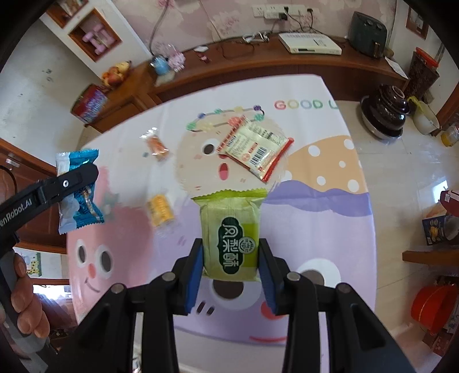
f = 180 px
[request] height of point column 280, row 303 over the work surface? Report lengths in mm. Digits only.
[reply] 134
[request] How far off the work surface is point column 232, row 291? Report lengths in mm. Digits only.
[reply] 0
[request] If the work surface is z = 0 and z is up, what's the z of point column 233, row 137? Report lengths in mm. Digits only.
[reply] 16
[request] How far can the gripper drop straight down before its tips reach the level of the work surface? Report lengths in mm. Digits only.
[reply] 83
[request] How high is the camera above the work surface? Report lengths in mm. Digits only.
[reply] 213
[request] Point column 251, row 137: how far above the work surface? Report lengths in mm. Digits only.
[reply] 15
